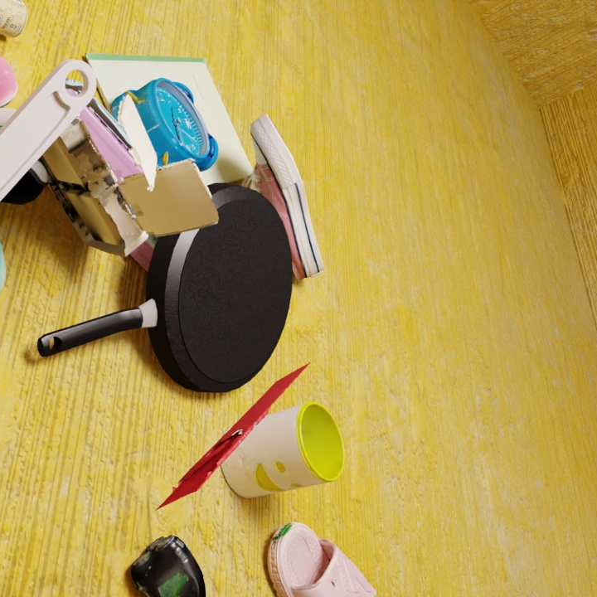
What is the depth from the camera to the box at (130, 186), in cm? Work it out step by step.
Edge pixels: (93, 98), (215, 223)
Actual span parallel to the image plane: about 15.3 cm
Apparent span = sqrt((215 - 93)^2 + (223 - 98)^2) = 175 px
Focal length: about 760 px
Distance = focal length * actual span / apparent span = 760 * 15.3 / 175 = 66.4 cm
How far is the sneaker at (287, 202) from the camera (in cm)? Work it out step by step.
Edge pixels: (250, 125), (322, 270)
Actual span parallel to the image plane: about 21.0 cm
Apparent span = sqrt((322 - 250)^2 + (270 - 125)^2) = 162 px
Distance = focal length * actual span / apparent span = 760 * 21.0 / 162 = 98.5 cm
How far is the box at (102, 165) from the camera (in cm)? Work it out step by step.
Edge pixels: (124, 101), (119, 255)
Actual span parallel to the image plane: about 15.7 cm
Apparent span = sqrt((124 - 119)^2 + (255 - 101)^2) = 154 px
Distance = focal length * actual span / apparent span = 760 * 15.7 / 154 = 77.5 cm
